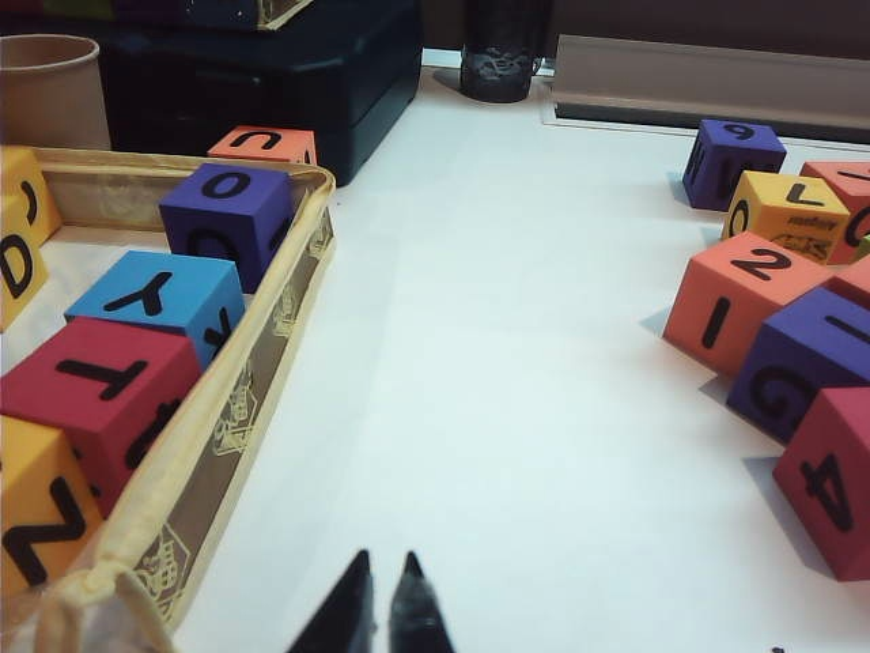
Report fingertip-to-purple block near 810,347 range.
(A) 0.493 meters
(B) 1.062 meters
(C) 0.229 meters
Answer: C
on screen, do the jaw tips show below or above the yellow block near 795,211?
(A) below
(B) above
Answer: A
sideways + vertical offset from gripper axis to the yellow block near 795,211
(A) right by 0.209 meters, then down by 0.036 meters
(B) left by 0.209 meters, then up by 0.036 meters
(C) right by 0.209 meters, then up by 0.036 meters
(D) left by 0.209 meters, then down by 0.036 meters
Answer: A
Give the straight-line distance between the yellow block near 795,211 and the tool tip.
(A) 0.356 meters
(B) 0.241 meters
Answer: A
